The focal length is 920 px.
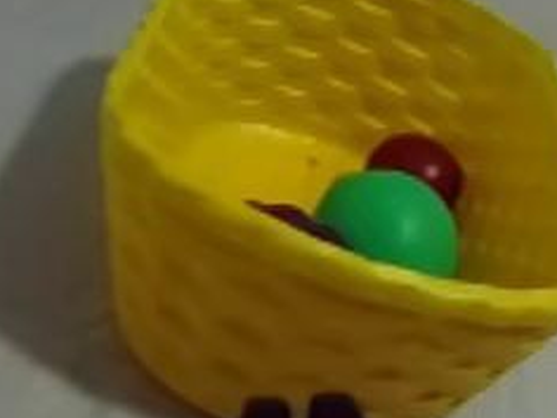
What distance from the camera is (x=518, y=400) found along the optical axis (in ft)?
1.221

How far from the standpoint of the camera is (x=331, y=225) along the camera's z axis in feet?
1.223

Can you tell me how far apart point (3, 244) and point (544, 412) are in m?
0.242

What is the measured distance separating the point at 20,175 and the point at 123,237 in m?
0.137

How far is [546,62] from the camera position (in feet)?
1.325

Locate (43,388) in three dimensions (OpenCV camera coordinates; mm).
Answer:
(-88, 67, 330)

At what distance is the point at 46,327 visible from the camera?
354mm

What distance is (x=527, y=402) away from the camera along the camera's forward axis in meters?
0.371

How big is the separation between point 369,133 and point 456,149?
0.047 meters

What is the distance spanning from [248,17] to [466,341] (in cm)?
22.0

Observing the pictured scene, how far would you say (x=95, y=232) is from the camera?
401mm

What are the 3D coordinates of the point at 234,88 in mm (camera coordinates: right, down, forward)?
(-21, -59, 447)

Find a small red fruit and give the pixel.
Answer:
[414,166]

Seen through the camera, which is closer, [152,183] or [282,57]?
[152,183]

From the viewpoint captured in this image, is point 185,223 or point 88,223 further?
point 88,223

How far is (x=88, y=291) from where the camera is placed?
1.227 feet

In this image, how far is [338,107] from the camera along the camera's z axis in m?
0.462

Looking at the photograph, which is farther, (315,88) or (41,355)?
(315,88)

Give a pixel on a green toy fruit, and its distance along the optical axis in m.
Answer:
[388, 220], 0.364 m
